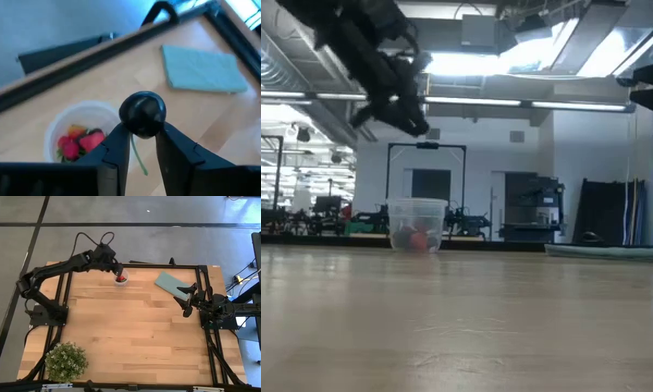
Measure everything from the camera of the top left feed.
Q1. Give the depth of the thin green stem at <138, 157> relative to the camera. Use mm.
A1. 313 mm

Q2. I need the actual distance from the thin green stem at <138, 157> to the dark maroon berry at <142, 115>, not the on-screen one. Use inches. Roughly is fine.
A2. 9 in

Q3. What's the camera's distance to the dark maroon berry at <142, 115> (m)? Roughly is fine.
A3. 0.09 m

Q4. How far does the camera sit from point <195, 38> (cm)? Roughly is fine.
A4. 51 cm

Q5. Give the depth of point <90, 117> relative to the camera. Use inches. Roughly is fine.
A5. 10 in

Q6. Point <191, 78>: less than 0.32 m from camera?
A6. no

